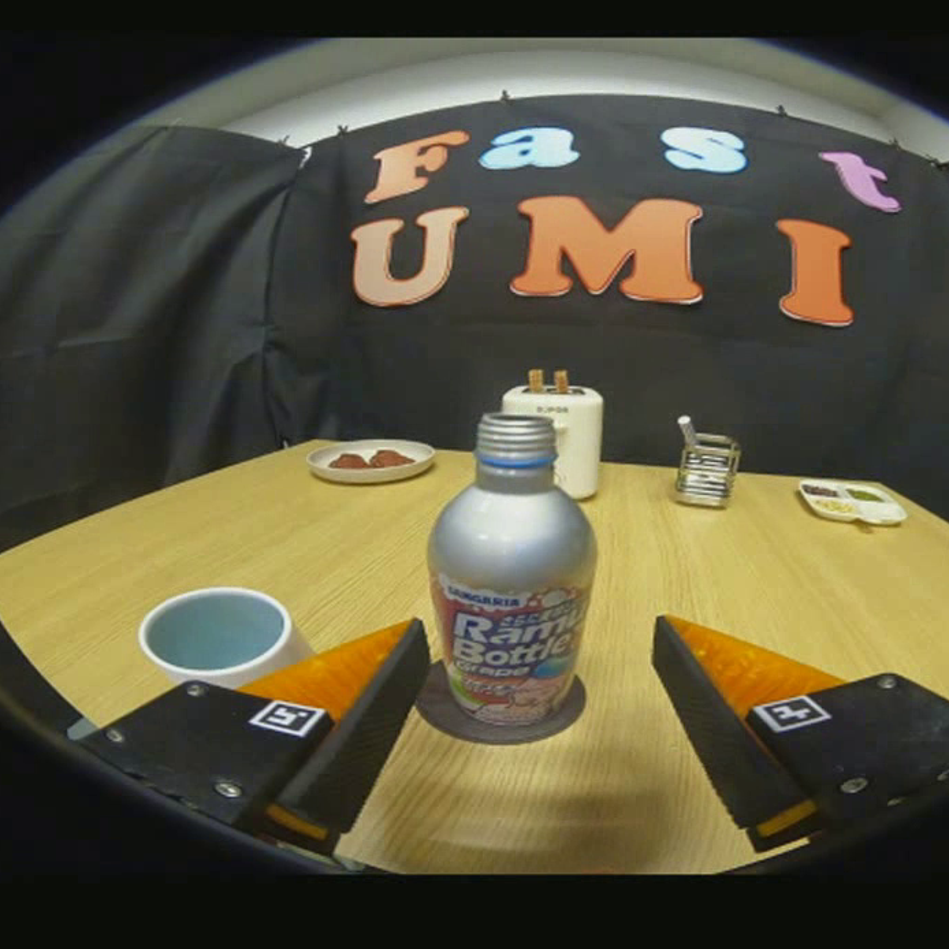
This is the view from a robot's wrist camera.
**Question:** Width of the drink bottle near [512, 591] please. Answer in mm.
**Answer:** roughly 63 mm

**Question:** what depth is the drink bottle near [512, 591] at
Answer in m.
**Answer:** roughly 0.152 m

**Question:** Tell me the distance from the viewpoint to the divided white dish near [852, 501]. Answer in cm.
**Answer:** roughly 49.5 cm

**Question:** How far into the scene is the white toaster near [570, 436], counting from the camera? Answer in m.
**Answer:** roughly 0.560 m

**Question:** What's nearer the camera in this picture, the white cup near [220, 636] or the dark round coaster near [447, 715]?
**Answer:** the white cup

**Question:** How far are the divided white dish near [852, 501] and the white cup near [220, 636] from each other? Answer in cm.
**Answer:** roughly 69.6 cm

